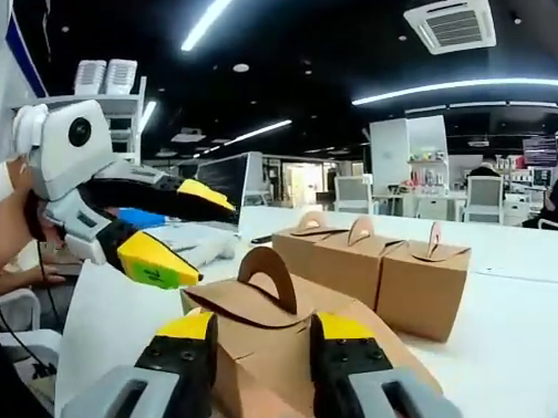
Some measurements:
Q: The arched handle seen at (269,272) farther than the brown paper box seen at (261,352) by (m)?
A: 0.05
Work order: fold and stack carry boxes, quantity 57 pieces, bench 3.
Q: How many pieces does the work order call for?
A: 57 pieces
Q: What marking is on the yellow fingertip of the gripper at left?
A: Dark writing on a green patch
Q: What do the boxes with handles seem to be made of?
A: They seem to be made of cardboard.
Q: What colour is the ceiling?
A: Black
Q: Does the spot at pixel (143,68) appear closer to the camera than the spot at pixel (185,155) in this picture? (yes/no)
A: Yes.
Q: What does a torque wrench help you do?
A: It helps you tighten a bolt or nut to a set torque.
